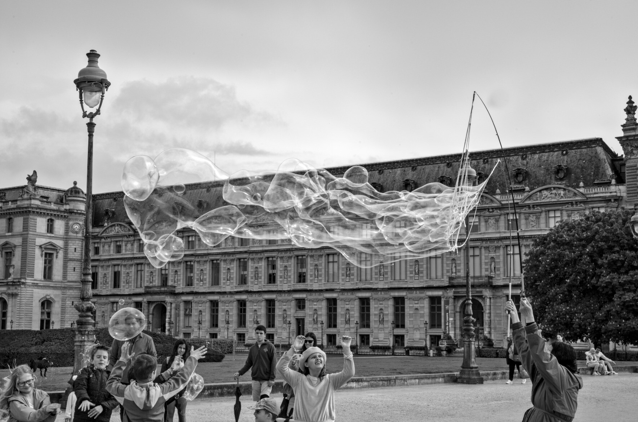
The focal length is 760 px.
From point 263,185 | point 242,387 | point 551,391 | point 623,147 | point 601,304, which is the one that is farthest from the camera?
point 623,147

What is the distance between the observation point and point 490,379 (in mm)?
29094

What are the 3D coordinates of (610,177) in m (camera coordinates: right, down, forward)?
(22.92, -2.63, 59.50)

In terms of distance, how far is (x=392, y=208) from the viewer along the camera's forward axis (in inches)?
746

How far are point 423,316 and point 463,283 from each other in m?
4.79

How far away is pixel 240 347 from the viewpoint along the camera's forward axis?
68.8 meters

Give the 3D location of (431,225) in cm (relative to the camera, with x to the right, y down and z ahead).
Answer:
(270, 34, 1820)

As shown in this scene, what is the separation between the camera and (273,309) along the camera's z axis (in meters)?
75.6

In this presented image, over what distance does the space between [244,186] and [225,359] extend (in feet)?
95.8

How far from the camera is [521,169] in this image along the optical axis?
210ft

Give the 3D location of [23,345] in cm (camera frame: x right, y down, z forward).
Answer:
(-1612, 733, 4134)

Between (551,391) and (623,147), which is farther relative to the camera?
(623,147)

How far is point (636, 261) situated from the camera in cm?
4184

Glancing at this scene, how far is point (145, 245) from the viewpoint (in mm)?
17375

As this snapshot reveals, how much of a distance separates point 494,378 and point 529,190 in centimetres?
3599

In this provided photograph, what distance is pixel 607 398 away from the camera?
71.1 ft

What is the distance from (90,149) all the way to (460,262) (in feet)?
166

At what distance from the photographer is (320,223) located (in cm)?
1825

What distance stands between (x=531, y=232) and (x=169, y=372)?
56459 millimetres

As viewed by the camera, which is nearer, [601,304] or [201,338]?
[601,304]

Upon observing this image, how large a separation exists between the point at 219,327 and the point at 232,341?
22.4m

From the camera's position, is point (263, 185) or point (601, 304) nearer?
point (263, 185)

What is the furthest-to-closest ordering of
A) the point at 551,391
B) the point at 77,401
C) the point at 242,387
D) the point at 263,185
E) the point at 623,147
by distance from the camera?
the point at 623,147 → the point at 242,387 → the point at 263,185 → the point at 77,401 → the point at 551,391
